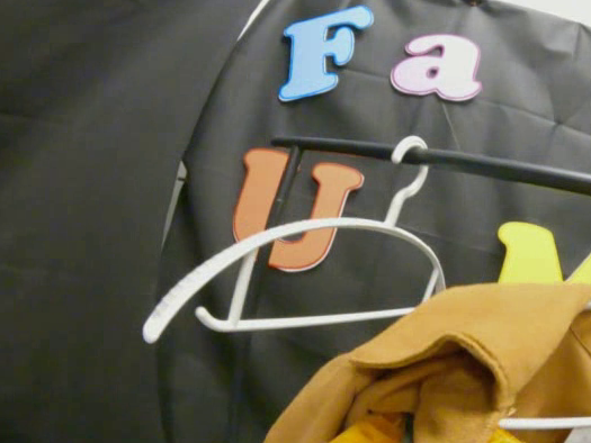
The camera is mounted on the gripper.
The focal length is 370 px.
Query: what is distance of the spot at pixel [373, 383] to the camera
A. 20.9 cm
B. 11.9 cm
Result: B
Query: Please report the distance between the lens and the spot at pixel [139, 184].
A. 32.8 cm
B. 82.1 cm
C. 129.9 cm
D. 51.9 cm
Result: B
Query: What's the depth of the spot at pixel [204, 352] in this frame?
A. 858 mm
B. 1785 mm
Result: A
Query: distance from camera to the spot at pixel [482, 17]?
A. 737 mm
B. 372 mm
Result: A
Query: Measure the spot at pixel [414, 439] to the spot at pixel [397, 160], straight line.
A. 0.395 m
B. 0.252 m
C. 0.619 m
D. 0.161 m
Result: B
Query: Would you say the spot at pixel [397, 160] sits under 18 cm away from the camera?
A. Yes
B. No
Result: B
